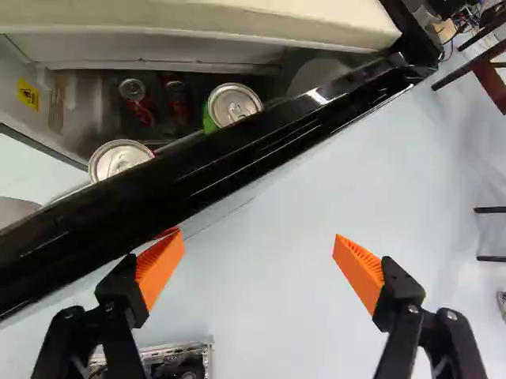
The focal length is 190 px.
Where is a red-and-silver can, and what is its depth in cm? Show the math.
Position in the image: (132, 88)
Edge pixels: (129, 107), (149, 98)
Size in the image = √((149 - 129)² + (107 - 98)²) = 22 px
Real size ≈ 4.7 cm
Distance = focal length · real size / size in the image = 190 · 4.7 / 22 = 40.6 cm
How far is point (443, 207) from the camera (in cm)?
126.4
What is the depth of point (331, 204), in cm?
104.6
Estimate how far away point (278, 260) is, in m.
0.91
